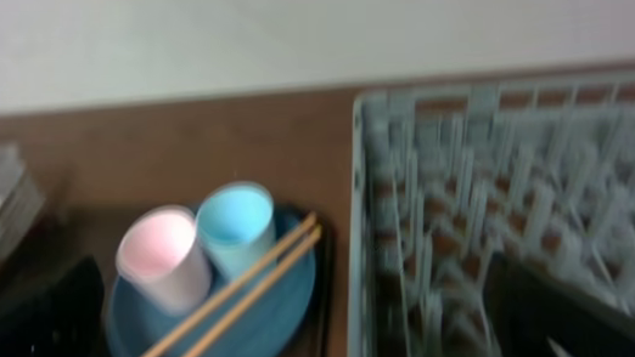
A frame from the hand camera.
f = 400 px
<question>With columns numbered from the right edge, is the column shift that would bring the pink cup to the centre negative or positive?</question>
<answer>Negative.</answer>
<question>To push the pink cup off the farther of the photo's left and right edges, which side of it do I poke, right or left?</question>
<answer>Left.</answer>
